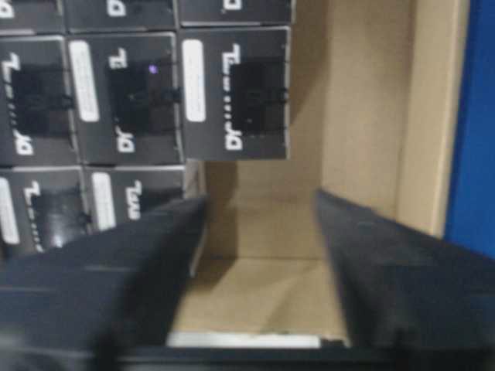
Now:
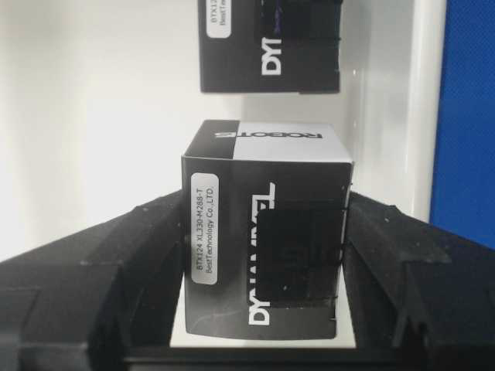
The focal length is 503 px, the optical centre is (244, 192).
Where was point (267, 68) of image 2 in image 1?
out of view
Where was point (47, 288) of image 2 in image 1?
on the gripper
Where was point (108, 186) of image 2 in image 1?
out of view
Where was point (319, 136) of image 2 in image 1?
out of view
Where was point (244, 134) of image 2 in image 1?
out of view
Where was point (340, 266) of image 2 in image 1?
moved
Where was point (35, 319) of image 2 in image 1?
on the gripper
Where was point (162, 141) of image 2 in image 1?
out of view
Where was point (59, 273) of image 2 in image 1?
on the gripper
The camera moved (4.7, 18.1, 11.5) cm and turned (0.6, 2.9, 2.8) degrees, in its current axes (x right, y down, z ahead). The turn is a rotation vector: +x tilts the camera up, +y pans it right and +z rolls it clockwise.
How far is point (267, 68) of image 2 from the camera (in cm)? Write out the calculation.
In image 1: out of view, so can't triangulate
Estimated depth ~ 16.6 cm
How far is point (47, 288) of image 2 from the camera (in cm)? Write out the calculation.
In image 1: it moves with the camera, so can't triangulate
Estimated depth ~ 8.4 cm
